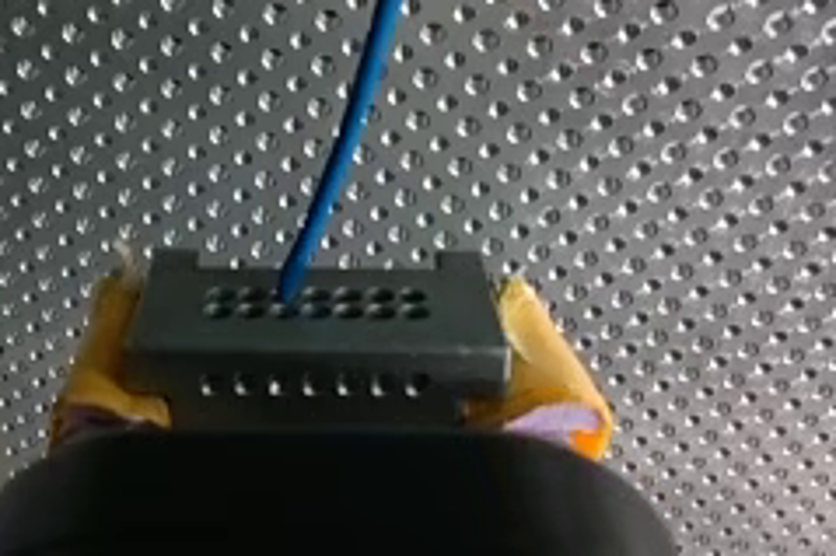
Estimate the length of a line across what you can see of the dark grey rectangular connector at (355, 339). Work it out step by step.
Real size ≈ 4.1 cm
Edges: (127, 339), (505, 339)
Size in pixels = 505 − 127 = 378 px
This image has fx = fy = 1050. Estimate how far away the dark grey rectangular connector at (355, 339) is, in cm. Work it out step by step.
Distance from the camera = focal length × real size ÷ size in pixels = 1050 × 4.1 ÷ 378 = 11.4 cm
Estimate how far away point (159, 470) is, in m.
0.078
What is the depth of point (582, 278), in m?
0.459
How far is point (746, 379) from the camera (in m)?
0.484
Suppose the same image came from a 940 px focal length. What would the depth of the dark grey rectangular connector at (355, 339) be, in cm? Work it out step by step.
Distance from the camera = focal length × real size ÷ size in pixels = 940 × 4.1 ÷ 378 = 10.2 cm
